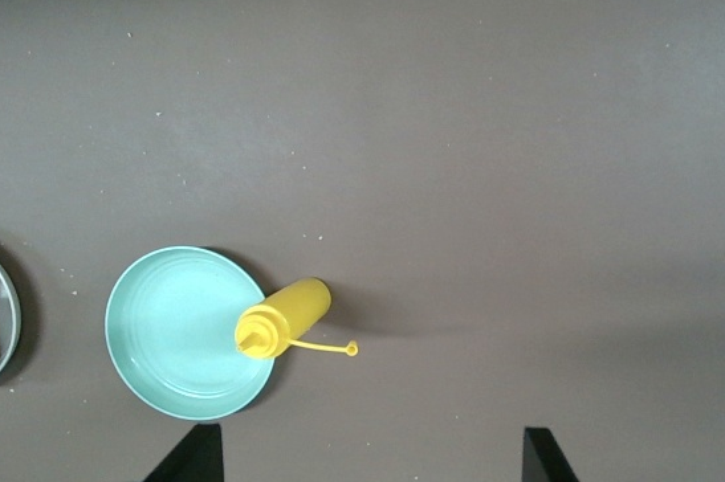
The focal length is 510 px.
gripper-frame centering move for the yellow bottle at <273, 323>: left: 10.0 cm and down: 2.9 cm
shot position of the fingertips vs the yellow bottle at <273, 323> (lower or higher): lower
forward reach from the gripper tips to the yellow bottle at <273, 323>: 25.8 cm
